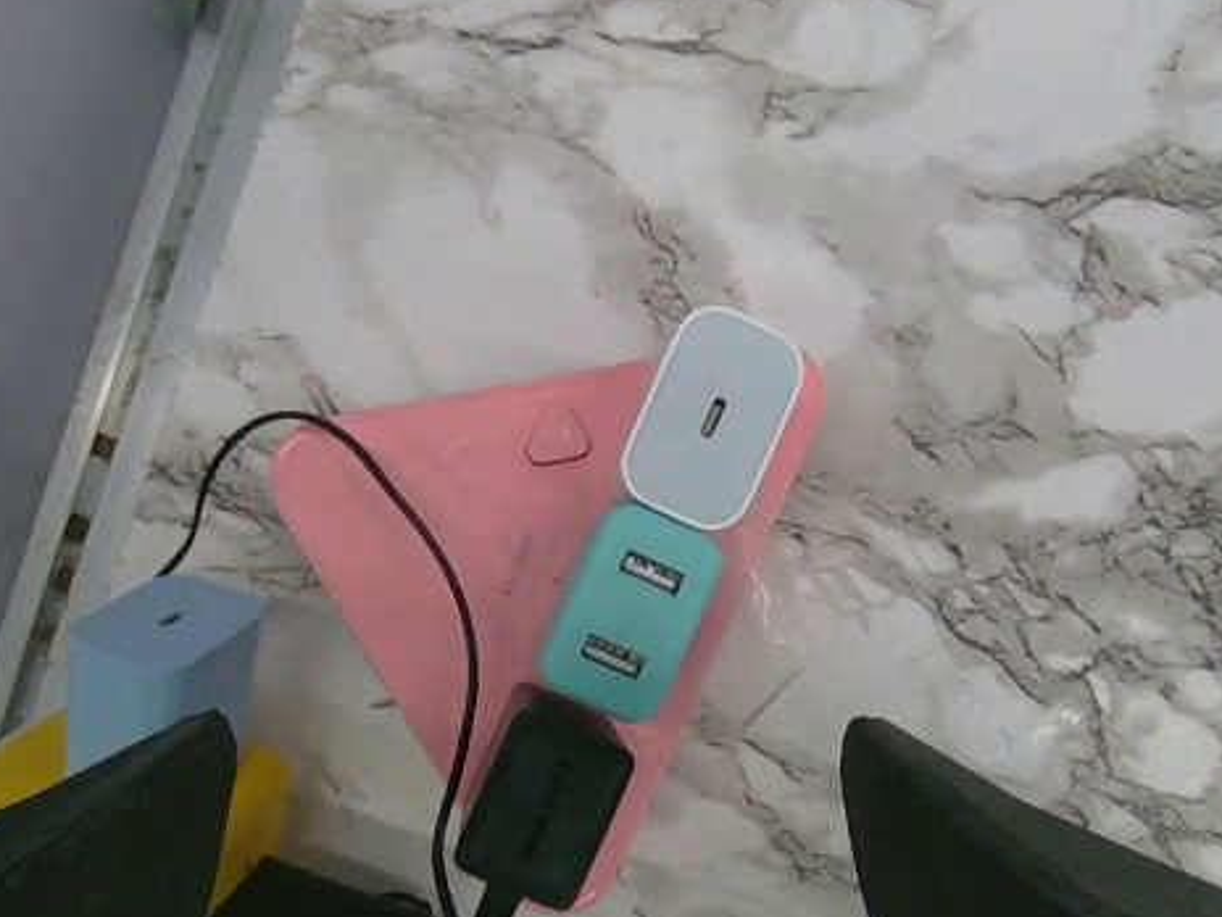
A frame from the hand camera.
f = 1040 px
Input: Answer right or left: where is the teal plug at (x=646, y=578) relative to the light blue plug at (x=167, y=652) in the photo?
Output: right
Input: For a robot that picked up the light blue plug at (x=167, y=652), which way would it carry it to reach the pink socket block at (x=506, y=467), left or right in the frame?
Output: right
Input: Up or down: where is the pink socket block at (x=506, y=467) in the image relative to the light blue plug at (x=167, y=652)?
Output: up
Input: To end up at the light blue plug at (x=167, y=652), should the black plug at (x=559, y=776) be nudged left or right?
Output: left
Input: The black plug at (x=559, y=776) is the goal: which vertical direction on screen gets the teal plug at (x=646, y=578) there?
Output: down
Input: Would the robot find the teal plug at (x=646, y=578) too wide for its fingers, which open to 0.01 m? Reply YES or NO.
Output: YES.
